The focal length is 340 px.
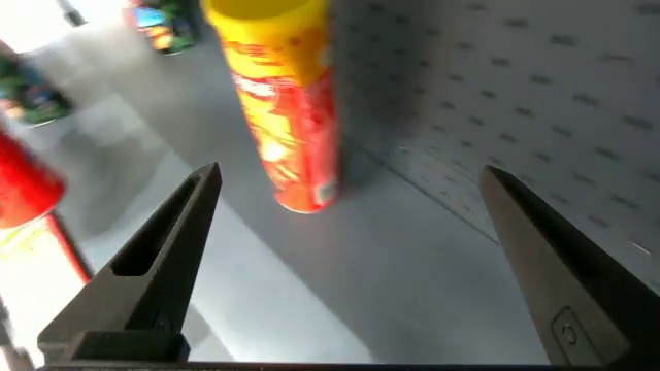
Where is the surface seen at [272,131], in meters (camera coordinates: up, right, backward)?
(0.039, -0.041, -0.248)

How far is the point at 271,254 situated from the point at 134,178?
0.662ft

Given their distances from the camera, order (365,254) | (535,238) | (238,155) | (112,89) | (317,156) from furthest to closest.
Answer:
(112,89)
(238,155)
(365,254)
(317,156)
(535,238)

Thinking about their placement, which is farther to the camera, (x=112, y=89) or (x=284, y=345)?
(x=112, y=89)

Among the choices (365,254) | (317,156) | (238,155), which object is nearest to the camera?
(317,156)

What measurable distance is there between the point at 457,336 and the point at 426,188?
0.143 metres

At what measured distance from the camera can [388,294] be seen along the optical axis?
31.2 cm

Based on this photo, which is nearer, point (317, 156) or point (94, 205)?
point (317, 156)

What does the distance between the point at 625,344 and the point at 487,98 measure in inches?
7.88

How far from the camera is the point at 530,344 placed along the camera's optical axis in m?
0.281

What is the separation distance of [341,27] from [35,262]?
0.382 metres

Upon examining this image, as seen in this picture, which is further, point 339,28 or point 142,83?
point 142,83

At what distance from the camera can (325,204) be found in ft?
1.155

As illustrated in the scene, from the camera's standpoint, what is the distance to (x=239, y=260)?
34.0 centimetres

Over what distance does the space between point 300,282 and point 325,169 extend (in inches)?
4.45

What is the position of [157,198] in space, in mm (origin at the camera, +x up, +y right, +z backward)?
(-16, -195, -383)

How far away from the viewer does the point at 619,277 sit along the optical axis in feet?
0.245

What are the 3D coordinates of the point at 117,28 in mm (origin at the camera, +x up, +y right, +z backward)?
(281, -379, -600)

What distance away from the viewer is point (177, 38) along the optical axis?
510mm

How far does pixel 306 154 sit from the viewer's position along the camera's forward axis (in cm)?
26.9

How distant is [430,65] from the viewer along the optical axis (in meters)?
0.251

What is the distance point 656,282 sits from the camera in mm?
221

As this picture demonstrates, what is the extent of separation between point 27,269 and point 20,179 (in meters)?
0.117
